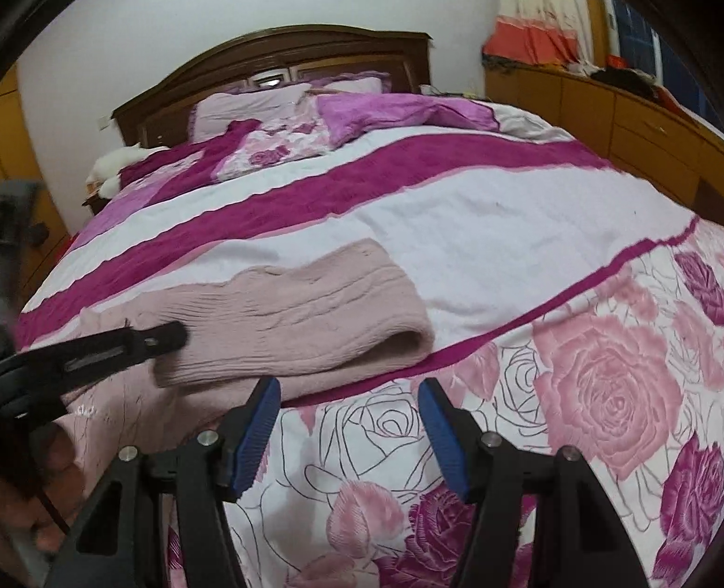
**Question:** is the spot at <184, 400> further away than 30 cm from cam
Write 1 for yes and 0 for no.
**Answer:** 0

**Question:** Is the camera closer to the spot at <416, 160> than to the spot at <185, 173>? Write 1 for yes and 0 for no.
**Answer:** 1

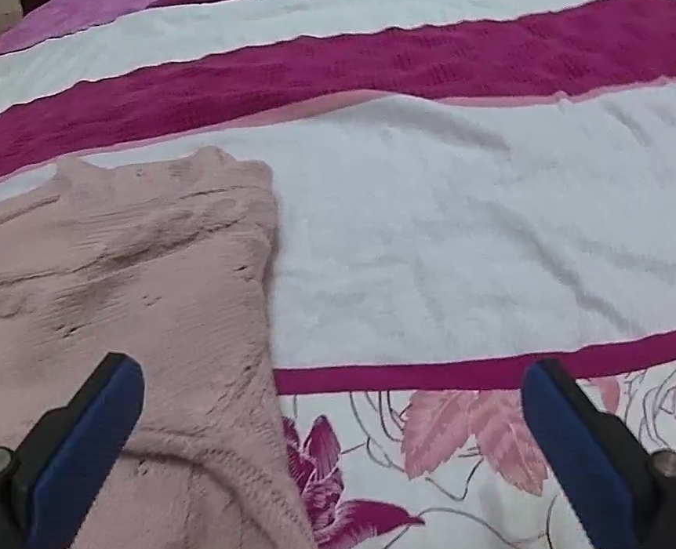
**Question:** is the spot at <390, 505> further away than 10 cm from cam
Write 1 for yes and 0 for no.
**Answer:** 1

**Question:** Is the camera closer to the spot at <261, 484> than to the spot at <565, 64>? Write 1 for yes and 0 for no.
**Answer:** 1

